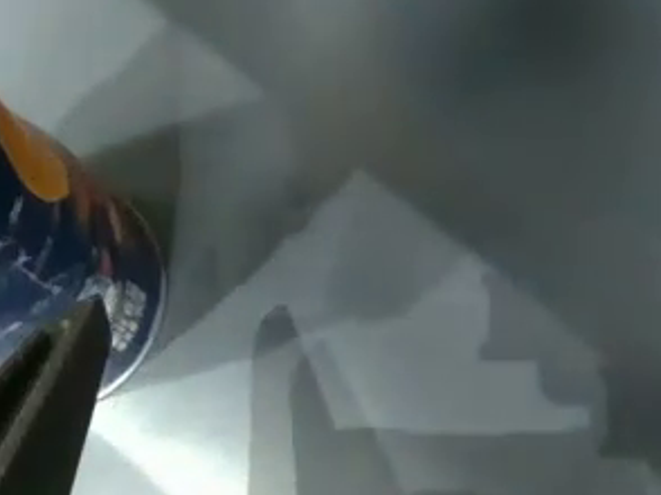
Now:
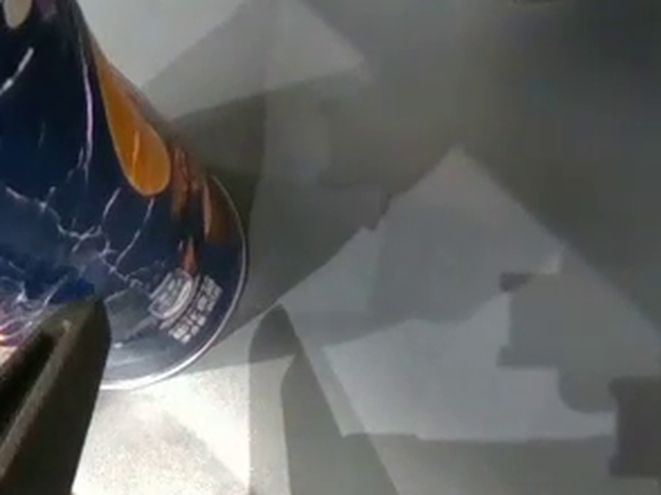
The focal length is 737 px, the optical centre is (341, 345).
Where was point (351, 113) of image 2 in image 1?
[255, 119]
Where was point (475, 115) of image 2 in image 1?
[369, 111]
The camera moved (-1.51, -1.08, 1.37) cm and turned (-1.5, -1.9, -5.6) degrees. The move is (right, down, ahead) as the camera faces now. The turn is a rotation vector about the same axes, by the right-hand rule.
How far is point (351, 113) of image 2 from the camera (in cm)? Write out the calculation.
Same point in image 1: (255, 119)
Lens distortion: small
Corrected for the turn = (255, 119) rotated by (1.5, 1.9, 5.6) degrees = (303, 92)
Shift in x = 303 - 351 = -48 px
Pixels from centre = 303 - 341 = -38 px
Depth = (focal length * move right - pixels from centre * move ahead) / shift = (737 * (-1.51) - (-38) * 1.37) / (-48) = (-1112.87 - (-52.06)) / (-48) = -1060.81 / (-48) = 22.1 cm
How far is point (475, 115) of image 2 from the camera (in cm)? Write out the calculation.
Same point in image 1: (369, 111)
Lens distortion: small
Corrected for the turn = (369, 111) rotated by (1.5, 1.9, 5.6) degrees = (418, 94)
Shift in x = 418 - 475 = -57 px
Pixels from centre = 418 - 341 = 77 px
Depth = (focal length * move right - pixels from centre * move ahead) / shift = (737 * (-1.51) - 77 * 1.37) / (-57) = (-1112.87 - 105.49) / (-57) = -1218.36 / (-57) = 21.4 cm
